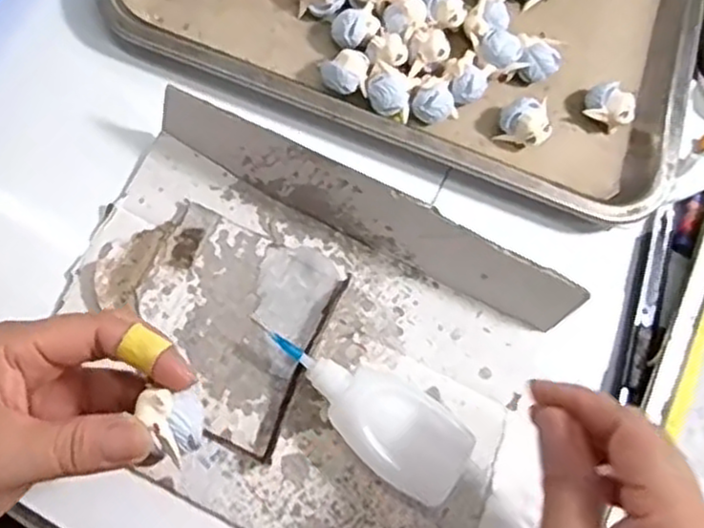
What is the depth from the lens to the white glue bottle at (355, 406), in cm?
34.5
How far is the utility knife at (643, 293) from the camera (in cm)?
38.4
